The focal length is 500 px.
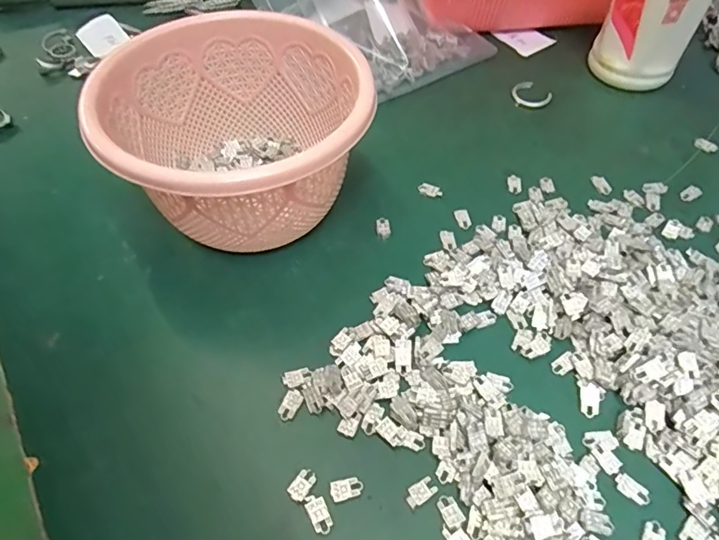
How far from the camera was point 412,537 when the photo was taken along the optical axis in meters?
0.216

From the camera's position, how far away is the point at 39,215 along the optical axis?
13.11 inches

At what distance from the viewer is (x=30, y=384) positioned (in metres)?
0.252

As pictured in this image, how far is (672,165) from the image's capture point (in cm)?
36.0

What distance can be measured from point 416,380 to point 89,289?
0.192 meters

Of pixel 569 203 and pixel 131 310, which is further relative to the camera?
pixel 569 203

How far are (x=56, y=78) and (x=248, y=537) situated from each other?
401mm

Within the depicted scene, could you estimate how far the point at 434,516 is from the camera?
22.1cm

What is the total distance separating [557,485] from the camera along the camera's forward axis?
0.215 m

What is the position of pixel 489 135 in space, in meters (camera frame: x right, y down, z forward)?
(0.098, -0.101, 0.380)

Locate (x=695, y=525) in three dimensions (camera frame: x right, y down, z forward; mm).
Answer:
(146, 110, 218)

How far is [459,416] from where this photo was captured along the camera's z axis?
9.46 inches

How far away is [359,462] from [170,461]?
87 mm

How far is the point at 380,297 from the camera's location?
0.287m

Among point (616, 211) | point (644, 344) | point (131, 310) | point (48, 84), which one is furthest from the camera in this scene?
point (48, 84)

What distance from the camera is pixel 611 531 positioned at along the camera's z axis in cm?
21.6

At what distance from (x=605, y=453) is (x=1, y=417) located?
47.70 inches

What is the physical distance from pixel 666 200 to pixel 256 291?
0.275 meters

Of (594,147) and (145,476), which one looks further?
(594,147)

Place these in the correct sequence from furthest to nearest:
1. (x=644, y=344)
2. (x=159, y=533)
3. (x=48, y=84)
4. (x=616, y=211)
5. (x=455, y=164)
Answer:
(x=48, y=84) > (x=455, y=164) > (x=616, y=211) > (x=644, y=344) > (x=159, y=533)

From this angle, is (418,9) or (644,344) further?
(418,9)

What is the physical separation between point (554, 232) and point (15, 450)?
3.959 ft

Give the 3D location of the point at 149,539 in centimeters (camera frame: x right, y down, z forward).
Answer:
(-8.9, 11.4, 21.4)
